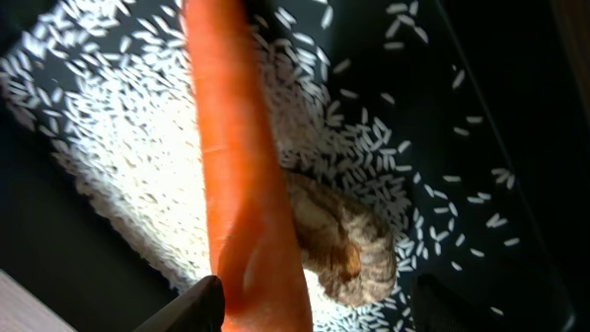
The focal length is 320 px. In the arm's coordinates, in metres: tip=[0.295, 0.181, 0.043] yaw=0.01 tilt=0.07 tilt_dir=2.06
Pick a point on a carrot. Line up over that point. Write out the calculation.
Carrot: pixel (255, 252)
Where the gripper would land: (319, 225)
Offset right in the picture ≈ -0.020 m
Offset up in the picture ≈ 0.005 m (as if seen from straight overhead; perspective puts the point's pixel below the landing spot)
Picture right, in the arm's axes = (cos(yaw), sin(yaw)) = (cos(0.01), sin(0.01)) = (1.000, 0.010)
Picture up, in the arm's axes = (-sin(yaw), cos(yaw)) = (-0.010, 1.000)
Move = offset right × picture right + offset up × picture up = -0.020 × (1.000, 0.010) + 0.005 × (-0.010, 1.000) = (-0.020, 0.005) m
Goal = tip + move = (0.295, 0.181) + (-0.020, 0.005) = (0.275, 0.186) m
Distance to move = √((-0.020)² + 0.005²) = 0.021 m
Lined up before the move (within 0.02 m)? 0.021 ≥ 0.02, so no
